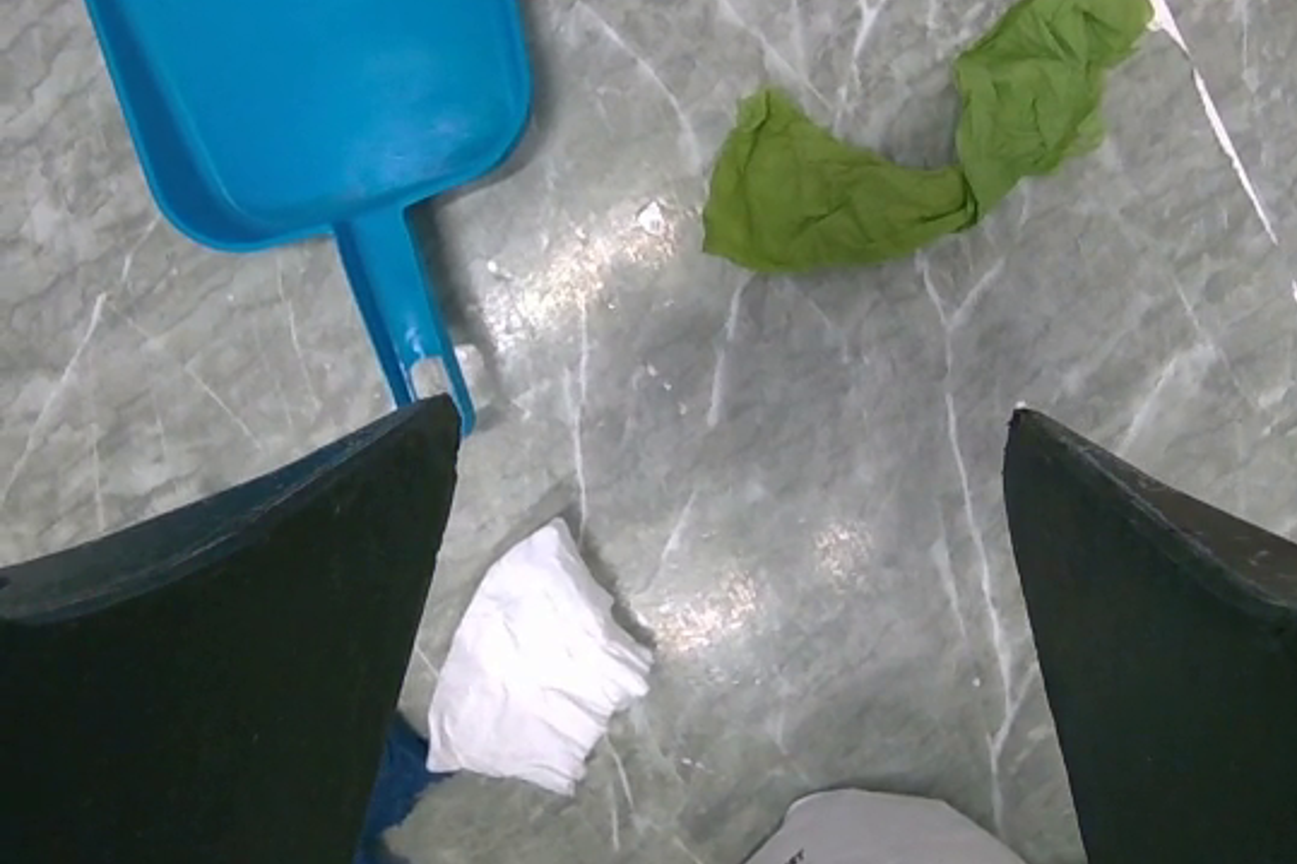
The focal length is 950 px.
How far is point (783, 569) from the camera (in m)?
0.312
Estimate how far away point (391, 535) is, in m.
0.122
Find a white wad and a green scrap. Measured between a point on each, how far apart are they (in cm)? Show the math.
White wad: pixel (542, 660), depth: about 29.8 cm
Green scrap: pixel (1002, 114), depth: about 29.0 cm
Difference in the image plane: about 22.4 cm
Depth difference = 29.8 - 29.0 = 0.8 cm
Total distance = sqrt(difference in the image plane^2 + depth difference^2) = sqrt(22.4^2 + 0.8^2) = 22.4 cm
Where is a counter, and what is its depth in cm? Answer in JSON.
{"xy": [1204, 335], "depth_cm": 31.2}
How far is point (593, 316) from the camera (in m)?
0.303
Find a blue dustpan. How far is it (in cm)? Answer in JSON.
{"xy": [314, 34], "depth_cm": 28.9}
